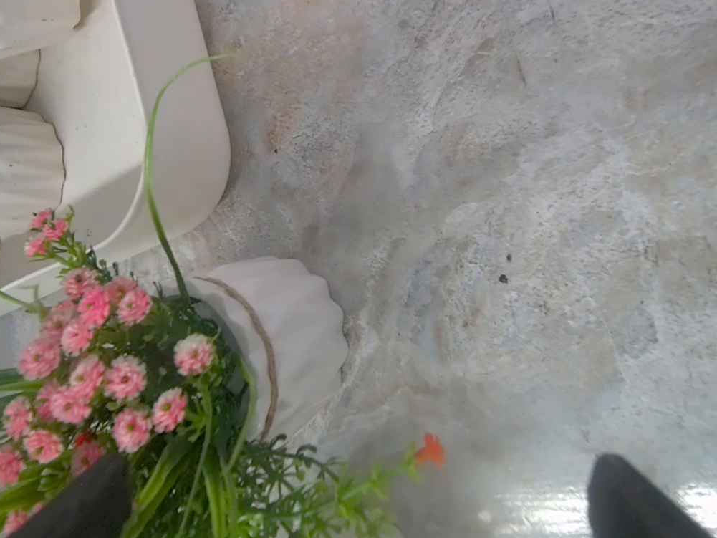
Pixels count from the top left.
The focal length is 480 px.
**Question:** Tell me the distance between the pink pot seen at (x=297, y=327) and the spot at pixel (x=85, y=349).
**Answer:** approximately 10.9 centimeters

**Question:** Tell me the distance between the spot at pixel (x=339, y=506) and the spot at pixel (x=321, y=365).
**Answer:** approximately 11.4 centimeters

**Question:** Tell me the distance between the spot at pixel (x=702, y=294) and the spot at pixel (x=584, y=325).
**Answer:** approximately 5.1 centimeters

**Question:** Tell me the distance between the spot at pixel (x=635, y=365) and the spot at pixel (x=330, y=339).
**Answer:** approximately 15.2 centimeters

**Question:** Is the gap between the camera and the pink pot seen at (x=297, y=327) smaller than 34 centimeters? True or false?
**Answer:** true

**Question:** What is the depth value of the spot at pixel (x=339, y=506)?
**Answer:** approximately 15.0 centimeters

